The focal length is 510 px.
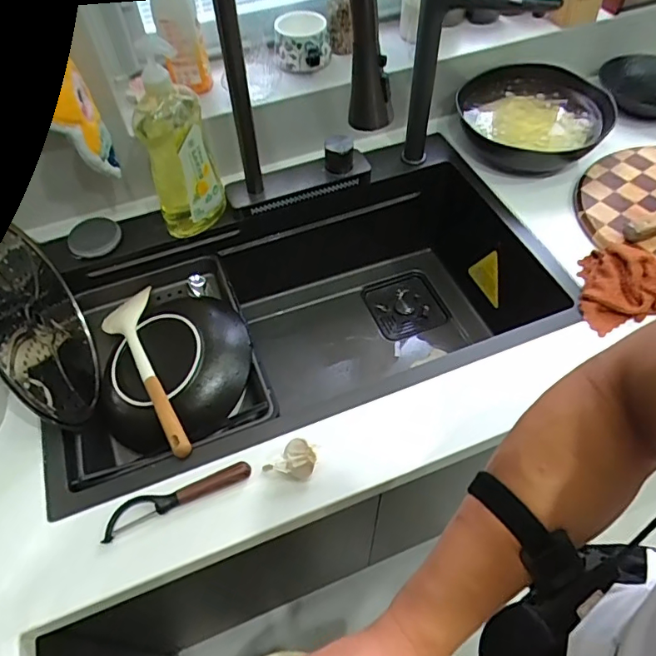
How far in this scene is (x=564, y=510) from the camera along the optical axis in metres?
0.344

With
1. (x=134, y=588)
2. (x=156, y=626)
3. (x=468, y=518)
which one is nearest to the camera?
(x=468, y=518)

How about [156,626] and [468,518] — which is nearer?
[468,518]

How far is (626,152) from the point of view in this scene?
837 millimetres

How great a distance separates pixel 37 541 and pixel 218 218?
1.629 ft

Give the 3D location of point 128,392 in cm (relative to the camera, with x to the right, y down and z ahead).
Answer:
(-26.0, 8.4, 66.7)

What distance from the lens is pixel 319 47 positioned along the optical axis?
0.790 metres

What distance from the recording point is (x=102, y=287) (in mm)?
784

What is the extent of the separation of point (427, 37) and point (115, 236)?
1.720 feet

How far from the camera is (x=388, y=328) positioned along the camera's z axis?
0.933m

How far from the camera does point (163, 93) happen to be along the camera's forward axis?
0.650m

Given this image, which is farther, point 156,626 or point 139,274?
point 156,626

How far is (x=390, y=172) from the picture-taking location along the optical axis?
844 millimetres

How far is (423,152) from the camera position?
0.834m

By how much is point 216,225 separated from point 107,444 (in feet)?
1.193

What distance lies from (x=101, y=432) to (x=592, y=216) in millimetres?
771

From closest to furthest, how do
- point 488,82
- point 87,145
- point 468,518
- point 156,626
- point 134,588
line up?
point 468,518
point 134,588
point 87,145
point 488,82
point 156,626

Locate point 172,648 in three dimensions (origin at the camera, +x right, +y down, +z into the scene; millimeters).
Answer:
(-310, 640, 1022)

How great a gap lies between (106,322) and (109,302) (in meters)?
0.061

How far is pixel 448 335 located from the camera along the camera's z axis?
92.8 centimetres

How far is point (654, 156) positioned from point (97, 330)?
3.049ft

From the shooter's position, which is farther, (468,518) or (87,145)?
(87,145)

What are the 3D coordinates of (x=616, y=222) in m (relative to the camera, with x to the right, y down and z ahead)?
(0.420, -0.153, 0.745)
